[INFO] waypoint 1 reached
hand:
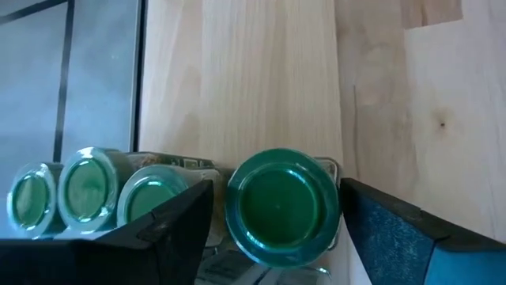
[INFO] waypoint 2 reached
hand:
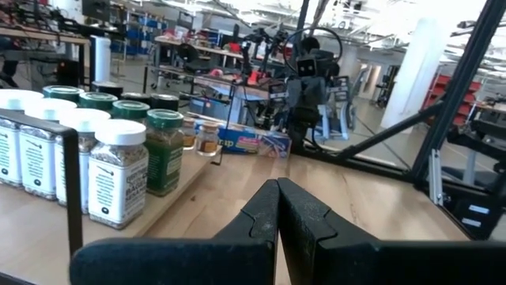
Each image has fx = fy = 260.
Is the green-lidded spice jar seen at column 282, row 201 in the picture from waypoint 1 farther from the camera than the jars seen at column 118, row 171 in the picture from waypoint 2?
no
